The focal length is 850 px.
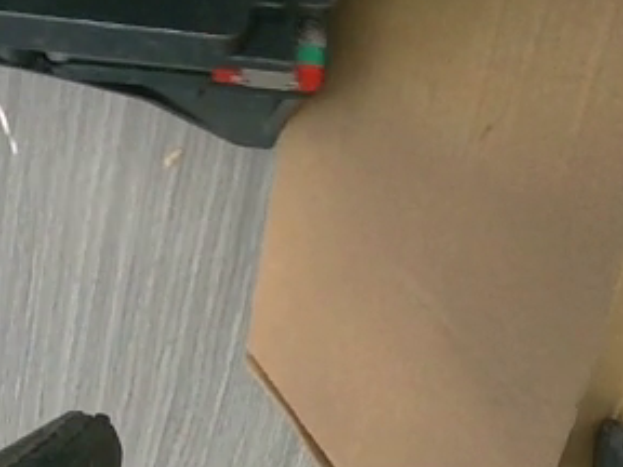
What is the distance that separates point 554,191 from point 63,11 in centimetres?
8.6

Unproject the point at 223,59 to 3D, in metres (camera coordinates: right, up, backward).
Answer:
(-0.015, 0.029, -0.150)

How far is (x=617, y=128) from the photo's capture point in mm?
136

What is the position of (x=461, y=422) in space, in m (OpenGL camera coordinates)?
(0.031, -0.039, -0.169)

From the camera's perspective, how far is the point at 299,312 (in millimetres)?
232

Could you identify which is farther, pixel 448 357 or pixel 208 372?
pixel 208 372

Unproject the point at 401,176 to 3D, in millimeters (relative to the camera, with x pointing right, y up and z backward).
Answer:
(20, 12, -188)

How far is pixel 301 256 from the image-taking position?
23.1 centimetres

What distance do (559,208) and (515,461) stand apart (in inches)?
1.87

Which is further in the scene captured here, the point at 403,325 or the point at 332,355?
the point at 332,355

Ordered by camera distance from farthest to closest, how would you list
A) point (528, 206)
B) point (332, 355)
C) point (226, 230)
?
point (226, 230) > point (332, 355) > point (528, 206)

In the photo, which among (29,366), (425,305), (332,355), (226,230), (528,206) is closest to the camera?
(528,206)

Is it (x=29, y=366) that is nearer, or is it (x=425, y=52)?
(x=425, y=52)

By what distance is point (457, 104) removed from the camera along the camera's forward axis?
0.171 metres

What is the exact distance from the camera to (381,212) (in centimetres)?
19.5

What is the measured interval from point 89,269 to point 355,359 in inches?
5.77

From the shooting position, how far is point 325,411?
219mm

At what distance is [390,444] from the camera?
0.630 feet

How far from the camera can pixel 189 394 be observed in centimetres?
31.0

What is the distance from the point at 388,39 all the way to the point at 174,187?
0.395ft

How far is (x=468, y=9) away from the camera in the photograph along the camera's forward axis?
169 mm

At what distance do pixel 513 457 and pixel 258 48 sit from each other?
8.7cm

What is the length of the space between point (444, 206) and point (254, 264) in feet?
0.390
